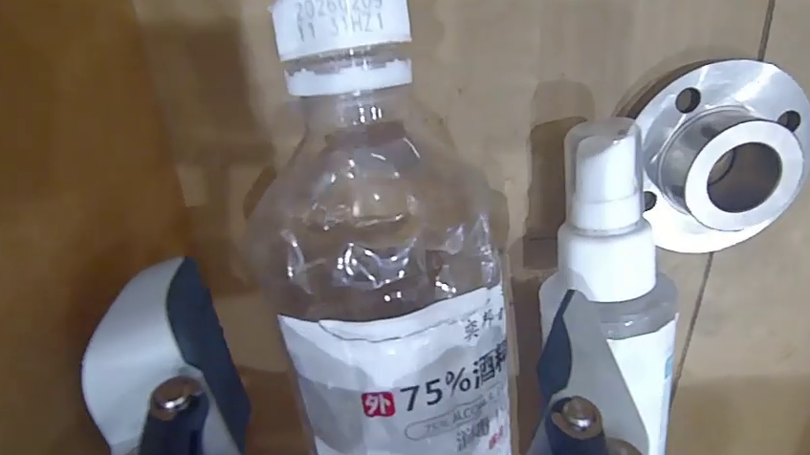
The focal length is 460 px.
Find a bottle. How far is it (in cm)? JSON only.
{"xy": [372, 249], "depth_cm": 8.9}
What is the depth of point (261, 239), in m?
0.097
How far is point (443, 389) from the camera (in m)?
0.099
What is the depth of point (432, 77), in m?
0.128
